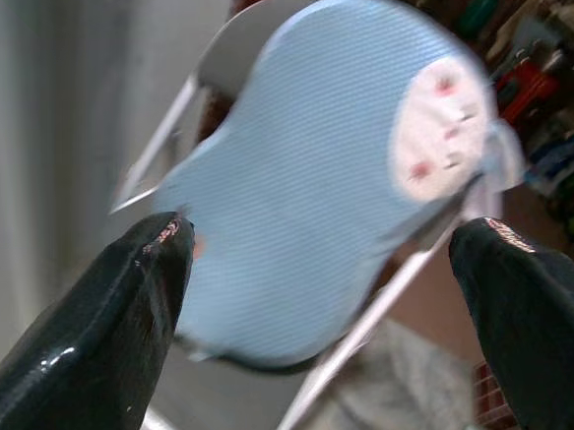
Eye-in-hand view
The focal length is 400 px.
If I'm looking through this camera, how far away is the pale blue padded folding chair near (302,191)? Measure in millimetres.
440 millimetres
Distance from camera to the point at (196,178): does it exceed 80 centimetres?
No
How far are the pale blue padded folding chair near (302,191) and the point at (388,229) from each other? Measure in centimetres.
10.2 centimetres
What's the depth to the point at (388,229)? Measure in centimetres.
43.3 centimetres
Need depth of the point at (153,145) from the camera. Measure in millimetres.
571 millimetres
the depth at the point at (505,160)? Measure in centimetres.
43.0 centimetres
